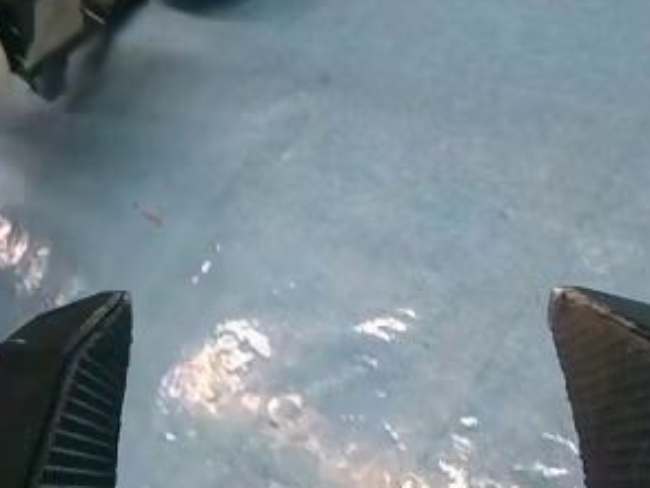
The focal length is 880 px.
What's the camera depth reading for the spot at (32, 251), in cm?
25.2 centimetres
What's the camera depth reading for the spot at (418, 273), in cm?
17.8 centimetres
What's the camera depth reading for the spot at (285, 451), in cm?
17.3 centimetres
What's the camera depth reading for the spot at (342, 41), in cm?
23.1 centimetres
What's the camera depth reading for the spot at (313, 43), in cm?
23.7 centimetres
